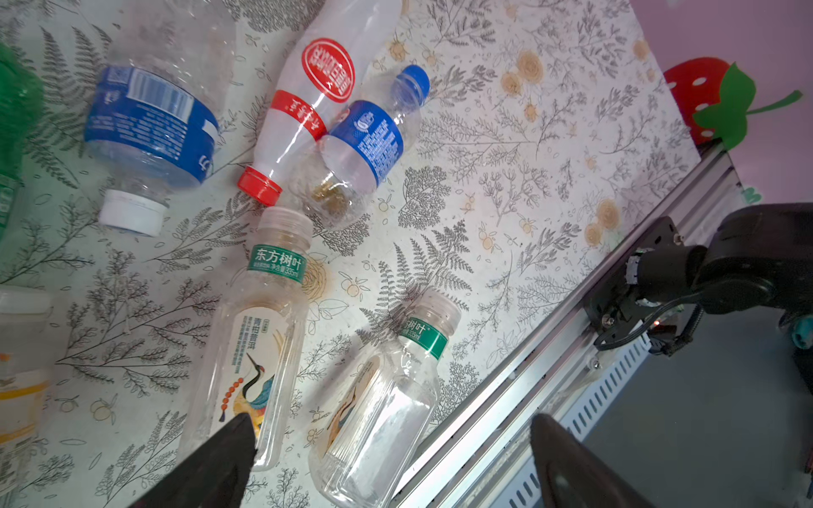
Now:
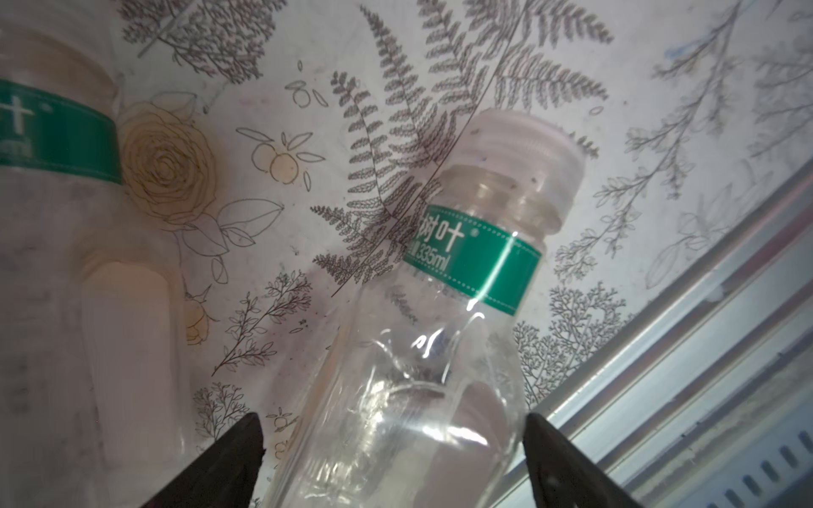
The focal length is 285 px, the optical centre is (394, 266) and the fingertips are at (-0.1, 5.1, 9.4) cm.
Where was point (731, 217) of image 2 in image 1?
[514, 343]
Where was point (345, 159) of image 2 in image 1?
[377, 292]
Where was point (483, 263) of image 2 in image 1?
[430, 340]
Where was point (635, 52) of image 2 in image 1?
[480, 277]
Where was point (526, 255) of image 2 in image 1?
[443, 339]
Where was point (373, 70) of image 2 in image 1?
[394, 263]
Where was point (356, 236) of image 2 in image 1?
[375, 324]
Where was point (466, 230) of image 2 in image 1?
[426, 327]
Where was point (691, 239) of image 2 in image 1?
[501, 349]
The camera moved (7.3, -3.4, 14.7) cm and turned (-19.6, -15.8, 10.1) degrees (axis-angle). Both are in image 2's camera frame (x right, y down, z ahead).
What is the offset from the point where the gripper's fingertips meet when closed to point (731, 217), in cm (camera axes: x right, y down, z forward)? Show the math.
In image 1: (514, 343)
Lens distortion: small
Without the rotation = (514, 343) rotated by (19.6, 15.8, -10.1) degrees = (623, 215)
Parallax in x = 623 - 731 = -108 px
Pixels from centre = 623 - 394 = 229 px
Depth = (focal length · move right - pixels from centre · move ahead) / parallax = (285 · 7.3 - 229 · 14.7) / (-108) = (2080.5 - 3366.3) / (-108) = -1285.8 / (-108) = 11.9 cm
Right of the camera = (x - centre x) · depth / focal length = (731 - 394) · 11.9 / 285 = 14.1 cm
Down from the camera = (y - centre y) · depth / focal length = (217 - 266) · 11.9 / 285 = -2.0 cm
From the fingertips = (right, down, depth) - fingertips = (14.1, -2.0, 11.9) - (-0.1, 5.1, 9.4) = (14.2, -7.1, 2.5) cm
Between the fingers? no
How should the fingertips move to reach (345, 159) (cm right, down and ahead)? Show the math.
In image 1: (377, 292)
Lens distortion: small
Without the rotation = (377, 292) rotated by (19.6, 15.8, -10.1) degrees = (454, 188)
Parallax in x = 454 - 345 = 109 px
Pixels from centre = 454 - 394 = 60 px
Depth = (focal length · move right - pixels from centre · move ahead) / parallax = (285 · 7.3 - 60 · 14.7) / 109 = (2080.5 - 882) / 109 = 1198.5 / 109 = 11.0 cm
Right of the camera ≈ -1.9 cm
Down from the camera ≈ -3.9 cm
From the fingertips = (right, down, depth) - fingertips = (-1.9, -3.9, 11.0) - (-0.1, 5.1, 9.4) = (-1.8, -9.0, 1.6) cm
Between the fingers? no
